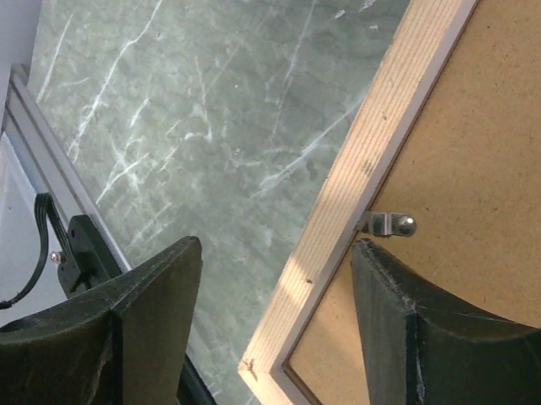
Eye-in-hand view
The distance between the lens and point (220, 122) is 0.220 m.
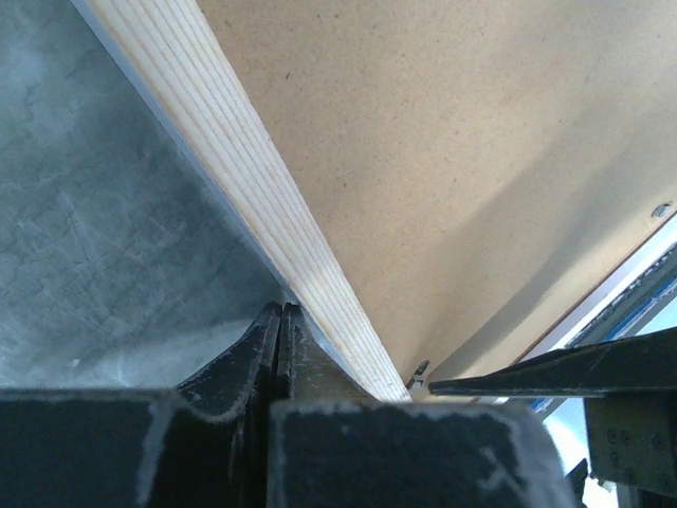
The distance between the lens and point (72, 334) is 0.112 m.
